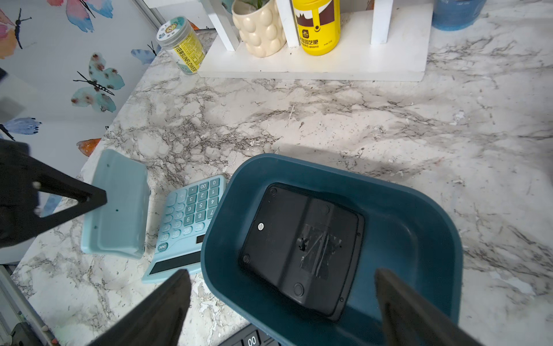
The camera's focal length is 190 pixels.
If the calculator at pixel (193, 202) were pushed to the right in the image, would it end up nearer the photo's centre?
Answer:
yes
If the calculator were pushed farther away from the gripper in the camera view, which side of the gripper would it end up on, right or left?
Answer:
left
